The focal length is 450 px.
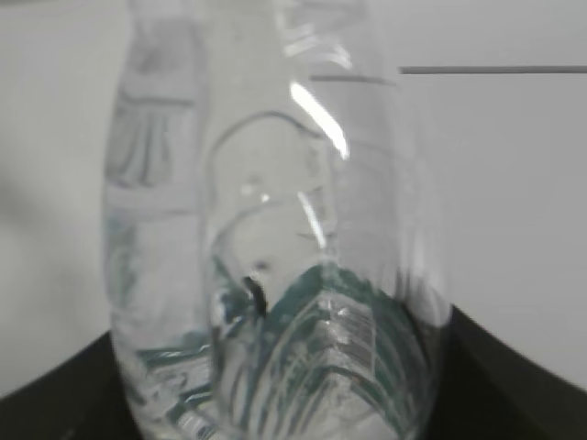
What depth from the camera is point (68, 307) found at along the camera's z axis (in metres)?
0.210

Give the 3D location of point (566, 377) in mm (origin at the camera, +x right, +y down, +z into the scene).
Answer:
(186, 120, 312)

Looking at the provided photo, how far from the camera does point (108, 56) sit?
231 millimetres

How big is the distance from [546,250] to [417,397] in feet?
0.949

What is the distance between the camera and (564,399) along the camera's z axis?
0.066 meters

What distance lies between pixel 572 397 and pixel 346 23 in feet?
0.934

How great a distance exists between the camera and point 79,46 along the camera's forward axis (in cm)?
21.3

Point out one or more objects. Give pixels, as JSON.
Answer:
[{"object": "bottle", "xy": [274, 256]}]

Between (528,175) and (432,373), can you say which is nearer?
(432,373)

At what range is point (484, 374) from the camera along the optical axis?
7.4 cm

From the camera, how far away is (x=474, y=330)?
8.9 cm

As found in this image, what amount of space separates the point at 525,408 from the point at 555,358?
307 mm

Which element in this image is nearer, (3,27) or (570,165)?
(3,27)

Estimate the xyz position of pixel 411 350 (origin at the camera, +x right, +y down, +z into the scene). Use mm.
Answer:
(27, 34, 106)

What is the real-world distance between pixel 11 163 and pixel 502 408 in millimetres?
188

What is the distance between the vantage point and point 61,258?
0.205 m

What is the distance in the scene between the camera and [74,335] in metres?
0.213

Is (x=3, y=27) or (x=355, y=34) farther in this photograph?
(x=355, y=34)
